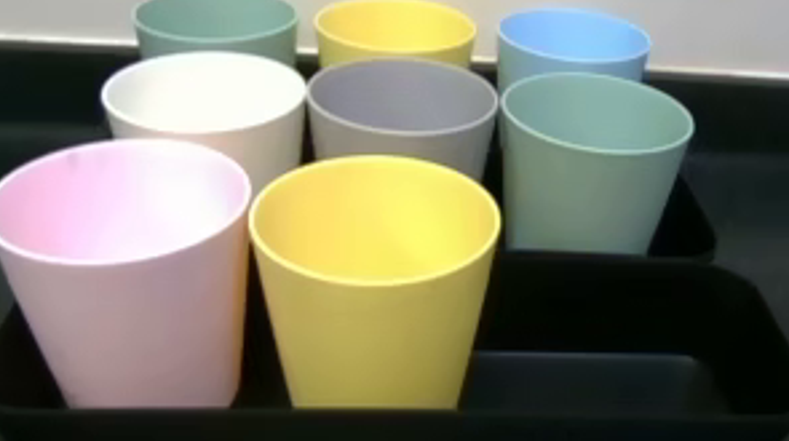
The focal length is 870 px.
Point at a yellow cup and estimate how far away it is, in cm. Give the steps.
Pixel: (373, 225)
Endpoints: (369, 404), (376, 155)
Apparent span = sqrt((376 - 369)^2 + (404 - 155)^2) = 249 px
Actual span: about 8.3 cm
Distance from the camera = focal length * actual span / apparent span = 870 * 8.3 / 249 = 29.0 cm
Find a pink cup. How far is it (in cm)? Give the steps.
Pixel: (116, 215)
Endpoints: (116, 142), (116, 407)
Apparent span = 407 - 142 = 265 px
Actual span: about 8.7 cm
Distance from the camera = focal length * actual span / apparent span = 870 * 8.7 / 265 = 28.6 cm
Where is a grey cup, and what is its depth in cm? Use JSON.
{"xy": [397, 108], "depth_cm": 36.5}
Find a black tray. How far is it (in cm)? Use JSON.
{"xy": [635, 386], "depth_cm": 33.5}
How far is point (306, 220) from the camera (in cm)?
28.3
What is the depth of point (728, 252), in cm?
42.9
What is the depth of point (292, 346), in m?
0.257
